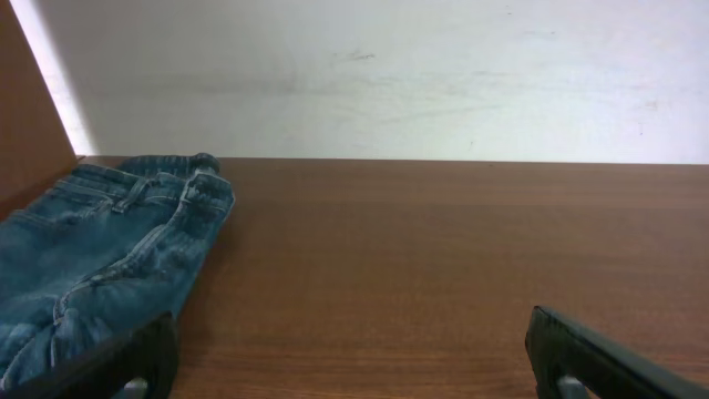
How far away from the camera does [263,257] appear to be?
1.311 feet

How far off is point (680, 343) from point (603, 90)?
0.400m

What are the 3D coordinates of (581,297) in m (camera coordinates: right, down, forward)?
(0.213, 0.092, 0.338)

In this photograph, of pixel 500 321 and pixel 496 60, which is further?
pixel 496 60

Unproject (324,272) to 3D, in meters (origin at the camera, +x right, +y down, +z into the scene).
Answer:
(-0.034, 0.075, 0.377)

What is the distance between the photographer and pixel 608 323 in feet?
1.022

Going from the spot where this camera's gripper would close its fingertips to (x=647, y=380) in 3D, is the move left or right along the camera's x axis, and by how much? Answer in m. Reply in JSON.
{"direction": "right", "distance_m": 0.049}

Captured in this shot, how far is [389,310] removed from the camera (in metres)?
0.330

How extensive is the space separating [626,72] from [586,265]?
1.120ft

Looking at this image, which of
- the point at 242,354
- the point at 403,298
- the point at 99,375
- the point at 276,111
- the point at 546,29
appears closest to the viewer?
the point at 99,375

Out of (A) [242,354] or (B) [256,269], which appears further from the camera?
(B) [256,269]

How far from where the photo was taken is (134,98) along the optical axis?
0.615m

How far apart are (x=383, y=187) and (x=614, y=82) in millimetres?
385

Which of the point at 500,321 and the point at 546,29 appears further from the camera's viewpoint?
the point at 546,29

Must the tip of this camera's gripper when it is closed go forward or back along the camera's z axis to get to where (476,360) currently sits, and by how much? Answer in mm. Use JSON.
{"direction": "forward", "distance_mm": 187}

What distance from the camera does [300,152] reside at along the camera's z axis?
2.087ft

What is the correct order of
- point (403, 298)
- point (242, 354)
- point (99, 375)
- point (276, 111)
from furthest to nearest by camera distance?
point (276, 111) > point (403, 298) > point (242, 354) > point (99, 375)

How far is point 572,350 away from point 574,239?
0.402 meters

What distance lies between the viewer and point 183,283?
33.7 cm

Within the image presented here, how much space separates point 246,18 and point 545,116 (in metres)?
0.490

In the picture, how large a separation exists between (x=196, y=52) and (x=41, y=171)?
332 mm

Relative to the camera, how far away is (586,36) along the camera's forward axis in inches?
20.18

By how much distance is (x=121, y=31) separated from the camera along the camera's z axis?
22.13 inches

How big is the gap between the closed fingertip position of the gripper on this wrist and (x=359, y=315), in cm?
24.0

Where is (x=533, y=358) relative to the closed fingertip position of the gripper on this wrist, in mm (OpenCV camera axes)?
(47, 7, -3)

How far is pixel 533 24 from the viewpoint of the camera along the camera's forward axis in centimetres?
51.0

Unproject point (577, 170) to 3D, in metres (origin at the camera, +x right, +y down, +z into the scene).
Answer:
(0.363, -0.050, 0.585)
